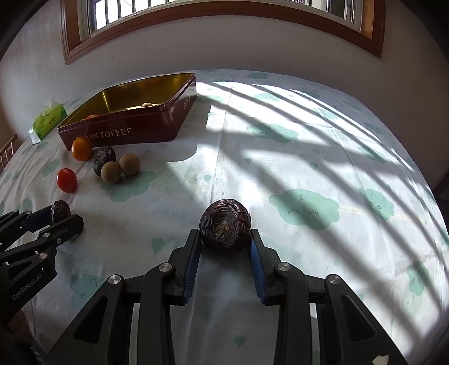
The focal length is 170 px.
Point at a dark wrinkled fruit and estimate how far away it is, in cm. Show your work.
Pixel: (225, 223)
Edge pixels: (225, 199), (225, 253)
Span in the image = 253 - 199 = 54 px
Physical span: about 3.6 cm
Depth = focal length * physical span / span in the image = 170 * 3.6 / 54 = 11.3 cm
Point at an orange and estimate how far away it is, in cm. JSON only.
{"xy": [81, 146], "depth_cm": 17.6}
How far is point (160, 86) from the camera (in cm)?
29.9
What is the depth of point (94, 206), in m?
0.144
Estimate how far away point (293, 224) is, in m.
0.133
